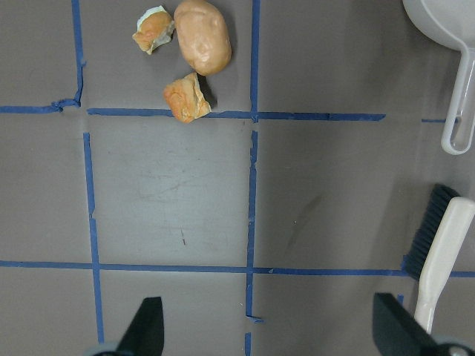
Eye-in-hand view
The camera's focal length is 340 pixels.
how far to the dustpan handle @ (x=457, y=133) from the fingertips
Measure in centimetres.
37.7 cm
